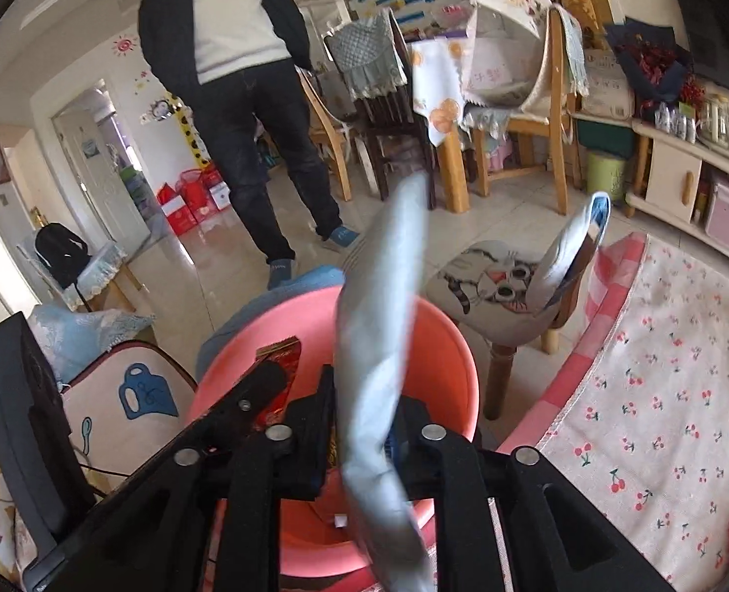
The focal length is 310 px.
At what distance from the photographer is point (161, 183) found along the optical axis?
2325 millimetres

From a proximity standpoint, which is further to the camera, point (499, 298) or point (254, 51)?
point (254, 51)

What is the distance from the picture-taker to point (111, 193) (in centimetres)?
231.4

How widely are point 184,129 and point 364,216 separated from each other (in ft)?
7.35

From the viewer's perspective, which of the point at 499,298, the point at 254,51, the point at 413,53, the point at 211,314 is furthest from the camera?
the point at 211,314

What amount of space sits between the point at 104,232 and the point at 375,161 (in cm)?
287.4

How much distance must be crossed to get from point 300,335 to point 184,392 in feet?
1.59

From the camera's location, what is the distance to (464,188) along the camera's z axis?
123.6cm

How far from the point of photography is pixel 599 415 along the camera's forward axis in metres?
0.16

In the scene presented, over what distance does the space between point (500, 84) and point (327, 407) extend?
135.1cm

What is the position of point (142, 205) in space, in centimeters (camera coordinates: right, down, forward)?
(-263.4, -108.4, 279.3)

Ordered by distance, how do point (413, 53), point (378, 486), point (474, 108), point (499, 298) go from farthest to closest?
point (474, 108)
point (413, 53)
point (499, 298)
point (378, 486)

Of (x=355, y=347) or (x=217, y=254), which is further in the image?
(x=217, y=254)

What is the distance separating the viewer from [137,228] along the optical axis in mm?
2711

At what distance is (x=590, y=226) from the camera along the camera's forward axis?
1.013 feet

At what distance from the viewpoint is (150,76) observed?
179.9 centimetres

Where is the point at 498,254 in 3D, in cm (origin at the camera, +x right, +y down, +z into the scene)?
(29.3, -9.1, 62.0)

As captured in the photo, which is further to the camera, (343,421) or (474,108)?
(474,108)

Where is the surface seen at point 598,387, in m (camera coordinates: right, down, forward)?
(0.182, 0.070, 0.177)

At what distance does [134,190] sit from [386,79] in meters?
3.27

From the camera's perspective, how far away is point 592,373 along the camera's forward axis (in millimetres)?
187

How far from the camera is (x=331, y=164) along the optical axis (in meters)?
1.75

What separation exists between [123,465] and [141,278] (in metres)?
2.31
